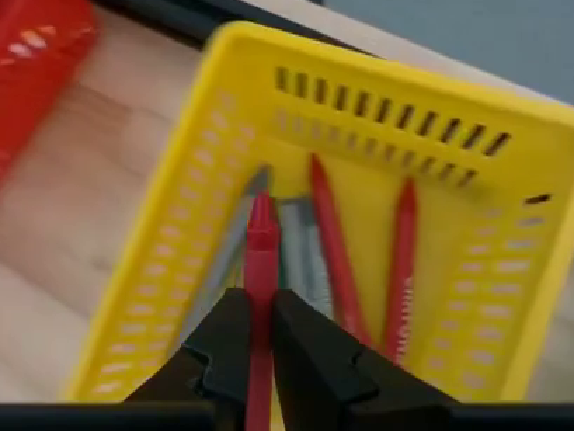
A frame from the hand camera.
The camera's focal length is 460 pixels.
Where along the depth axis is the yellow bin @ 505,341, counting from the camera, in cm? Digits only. 13.0
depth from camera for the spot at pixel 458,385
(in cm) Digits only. 14.6
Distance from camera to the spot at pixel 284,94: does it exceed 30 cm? No.
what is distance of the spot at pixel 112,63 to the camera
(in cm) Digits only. 21.2
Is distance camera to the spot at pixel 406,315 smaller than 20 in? Yes.
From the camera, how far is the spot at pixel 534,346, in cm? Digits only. 12.3
